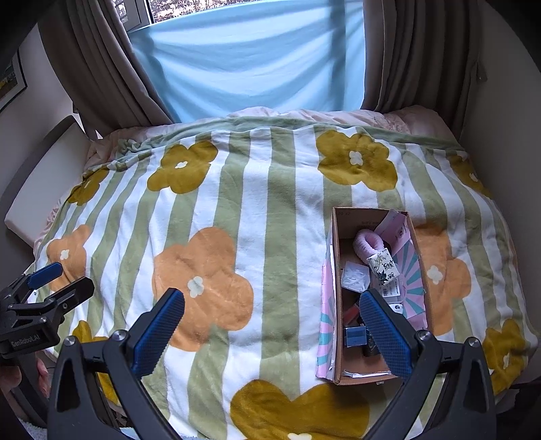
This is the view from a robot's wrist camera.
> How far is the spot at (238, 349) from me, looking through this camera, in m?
Depth: 0.363 m.
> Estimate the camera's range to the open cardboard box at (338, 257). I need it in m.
Approximately 0.331 m.
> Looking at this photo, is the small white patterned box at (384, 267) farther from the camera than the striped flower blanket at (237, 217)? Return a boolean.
False
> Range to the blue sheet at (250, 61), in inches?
Roughly 29.1 in.
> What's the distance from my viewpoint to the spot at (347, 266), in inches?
Depth: 15.9 in.
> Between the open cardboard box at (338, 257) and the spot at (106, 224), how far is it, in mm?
About 704 mm apart.
